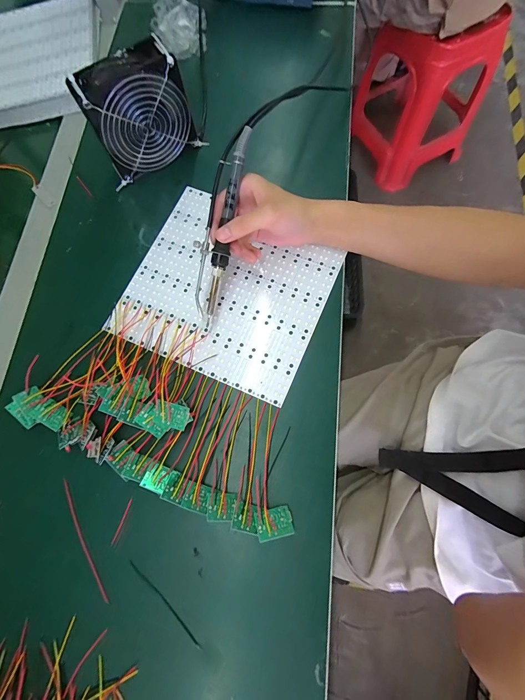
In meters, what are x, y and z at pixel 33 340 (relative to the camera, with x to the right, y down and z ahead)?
(-0.273, -0.011, 0.383)

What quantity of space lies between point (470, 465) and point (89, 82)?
632mm

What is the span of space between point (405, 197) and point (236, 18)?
0.988 m

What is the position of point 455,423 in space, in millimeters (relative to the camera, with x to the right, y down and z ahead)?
(252, 96, 421)

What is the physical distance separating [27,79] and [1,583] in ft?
2.252

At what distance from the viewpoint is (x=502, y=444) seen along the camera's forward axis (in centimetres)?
38.7

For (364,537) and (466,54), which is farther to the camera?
(466,54)

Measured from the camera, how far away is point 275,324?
1.271 feet

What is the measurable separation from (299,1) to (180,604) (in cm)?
85.5

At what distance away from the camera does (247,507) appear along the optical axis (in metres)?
0.327

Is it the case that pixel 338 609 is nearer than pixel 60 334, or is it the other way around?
pixel 60 334

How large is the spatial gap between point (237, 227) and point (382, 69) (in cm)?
137.9

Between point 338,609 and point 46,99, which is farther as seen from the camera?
point 338,609

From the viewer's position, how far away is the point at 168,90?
0.381m

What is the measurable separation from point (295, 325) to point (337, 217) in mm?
134

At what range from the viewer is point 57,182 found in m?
0.463

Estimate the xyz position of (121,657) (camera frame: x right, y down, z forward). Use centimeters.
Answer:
(-13.4, 29.2, 30.6)

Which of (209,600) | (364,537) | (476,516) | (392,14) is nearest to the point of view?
(209,600)

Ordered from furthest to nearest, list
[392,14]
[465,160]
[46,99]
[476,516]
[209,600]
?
1. [465,160]
2. [392,14]
3. [46,99]
4. [476,516]
5. [209,600]

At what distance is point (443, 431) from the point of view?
0.426 meters

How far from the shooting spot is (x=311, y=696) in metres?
0.289

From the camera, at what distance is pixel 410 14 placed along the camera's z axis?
0.867 metres

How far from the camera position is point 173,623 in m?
0.310
